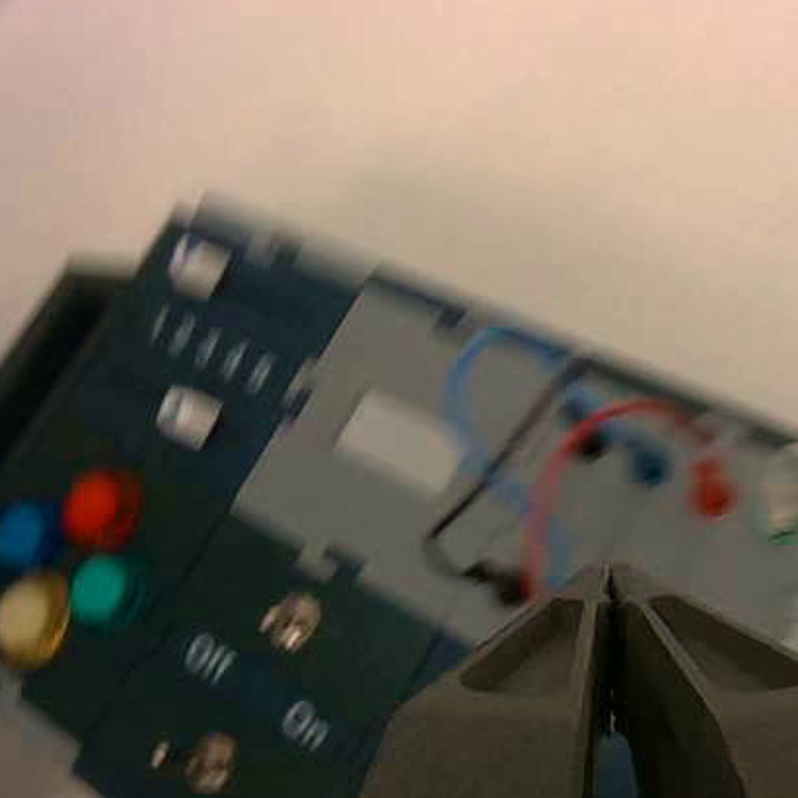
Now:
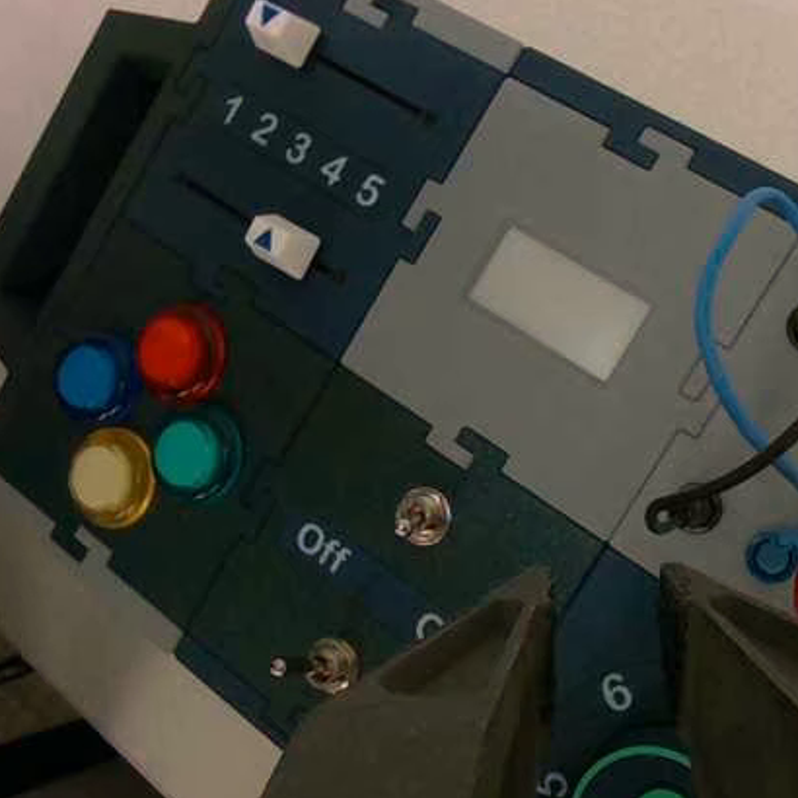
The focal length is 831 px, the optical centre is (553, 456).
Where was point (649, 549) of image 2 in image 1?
[479, 628]
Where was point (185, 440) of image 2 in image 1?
[98, 578]
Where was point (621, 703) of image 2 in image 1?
hidden
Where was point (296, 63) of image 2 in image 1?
[212, 281]
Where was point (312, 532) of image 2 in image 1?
[202, 643]
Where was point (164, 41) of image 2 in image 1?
[110, 277]
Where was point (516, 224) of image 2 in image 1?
[371, 389]
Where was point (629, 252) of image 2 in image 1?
[455, 399]
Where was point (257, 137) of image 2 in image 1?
[178, 337]
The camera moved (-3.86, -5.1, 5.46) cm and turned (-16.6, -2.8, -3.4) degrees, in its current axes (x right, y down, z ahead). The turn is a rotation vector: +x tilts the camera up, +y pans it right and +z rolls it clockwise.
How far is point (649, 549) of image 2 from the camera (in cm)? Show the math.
Same point in image 1: (479, 628)
Lens distortion: small
Corrected for the turn = (479, 628) rotated by (16.6, 2.8, 3.4) degrees = (518, 381)
Parallax in y = 381 − 549 = -168 px
Pixels from centre = 381 − 456 = -75 px
Depth = (focal length × move down − pixels from centre × move ahead) ÷ parallax = (831 × (-5.1) − (-75) × 5.46) ÷ (-168) = (-4238.1 − (-409.5)) ÷ (-168) = -3828.6 ÷ (-168) = 22.8 cm
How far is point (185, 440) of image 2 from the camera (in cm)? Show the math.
Same point in image 1: (98, 578)
Lens distortion: small
Corrected for the turn = (98, 578) rotated by (16.6, 2.8, 3.4) degrees = (149, 310)
Parallax in y = 310 − 440 = -130 px
Pixels from centre = 310 − 456 = -146 px
Depth = (focal length × move down − pixels from centre × move ahead) ÷ parallax = (831 × (-5.1) − (-146) × 5.46) ÷ (-130) = (-4238.1 − (-797.16)) ÷ (-130) = -3440.94 ÷ (-130) = 26.5 cm
